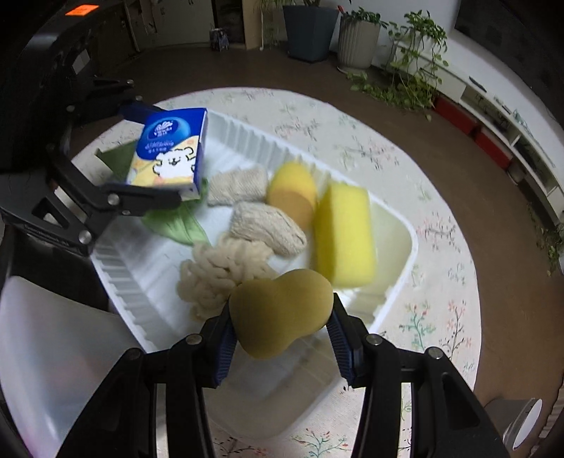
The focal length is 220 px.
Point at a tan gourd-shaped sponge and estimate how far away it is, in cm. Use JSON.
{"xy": [275, 312], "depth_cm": 8.7}
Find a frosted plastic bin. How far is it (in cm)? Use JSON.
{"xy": [263, 400], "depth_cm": 12.4}
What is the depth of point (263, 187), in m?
0.165
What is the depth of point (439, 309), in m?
0.148
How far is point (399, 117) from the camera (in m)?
0.978
